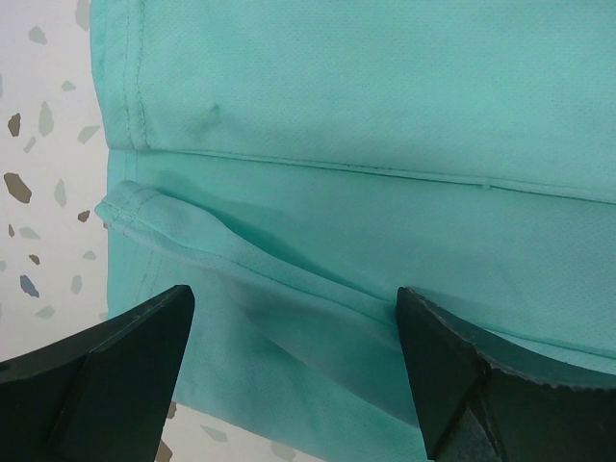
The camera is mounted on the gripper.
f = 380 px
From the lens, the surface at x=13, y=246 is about 211 mm away.
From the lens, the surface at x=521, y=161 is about 133 mm away.
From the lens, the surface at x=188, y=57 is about 150 mm away.
